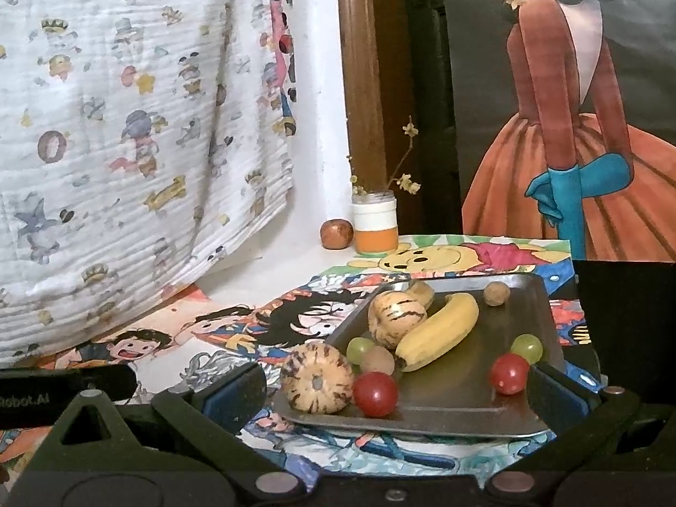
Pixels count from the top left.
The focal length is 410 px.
If the picture were gradually cropped from its right side, which of the banana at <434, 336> or the girl poster would survive longer?

the banana

Facing the camera, which way do I nudge the banana so it gets nearer the girl poster, my left or right?

left

With col = int(2 * x / width), which index would the metal tray at <450, 397> get, column 1 or column 0?

column 1

